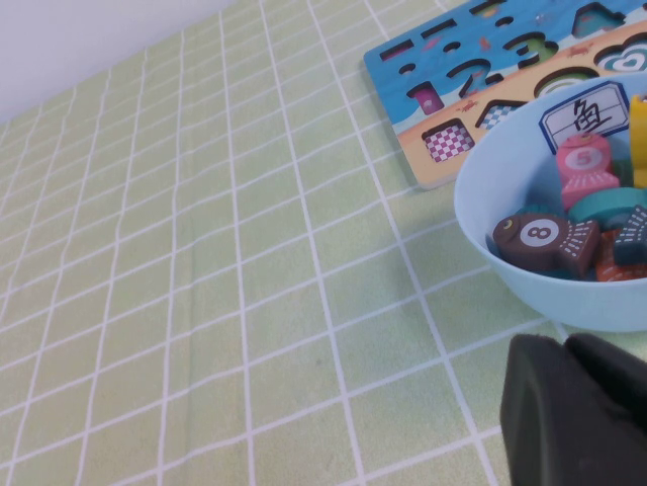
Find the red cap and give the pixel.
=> red cap not visible
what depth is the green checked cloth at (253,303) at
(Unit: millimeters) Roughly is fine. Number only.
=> 415
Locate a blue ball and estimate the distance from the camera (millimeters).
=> no blue ball in this image
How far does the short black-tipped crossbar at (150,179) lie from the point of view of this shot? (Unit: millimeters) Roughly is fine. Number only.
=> not visible
